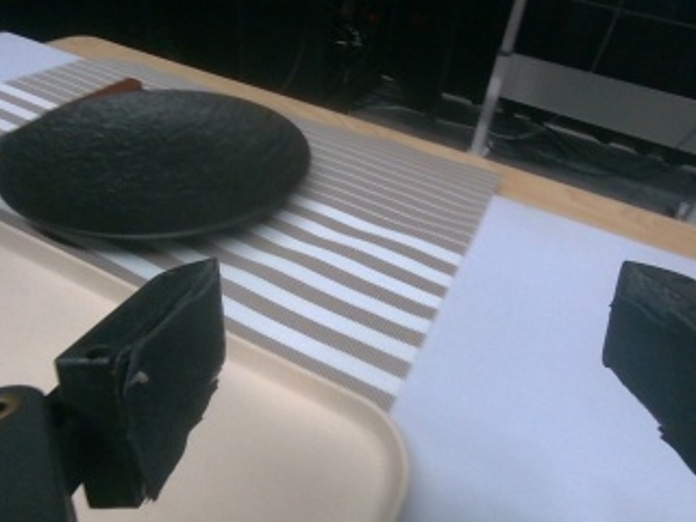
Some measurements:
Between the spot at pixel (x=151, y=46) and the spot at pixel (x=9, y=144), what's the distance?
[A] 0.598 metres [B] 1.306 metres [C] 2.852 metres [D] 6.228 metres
B
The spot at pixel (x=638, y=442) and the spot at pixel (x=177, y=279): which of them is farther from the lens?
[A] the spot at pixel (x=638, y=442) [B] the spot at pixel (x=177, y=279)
A
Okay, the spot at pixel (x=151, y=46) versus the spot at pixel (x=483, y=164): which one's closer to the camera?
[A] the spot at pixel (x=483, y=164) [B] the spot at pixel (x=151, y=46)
A
